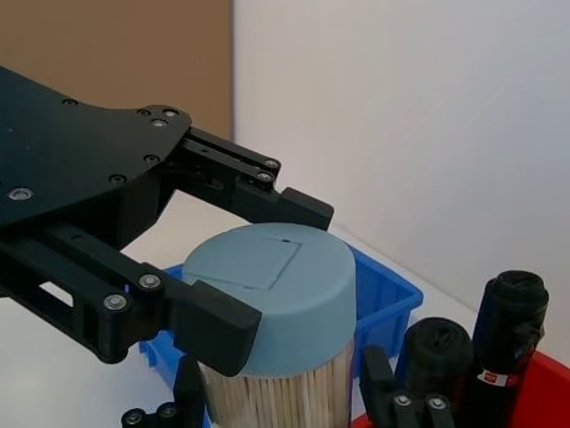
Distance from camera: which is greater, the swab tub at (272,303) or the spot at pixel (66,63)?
spot at pixel (66,63)
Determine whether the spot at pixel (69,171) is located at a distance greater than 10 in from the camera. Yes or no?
no
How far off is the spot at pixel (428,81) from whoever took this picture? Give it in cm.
53.6
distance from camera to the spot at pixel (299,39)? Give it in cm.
69.1
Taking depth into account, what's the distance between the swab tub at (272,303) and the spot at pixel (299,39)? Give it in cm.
63.7
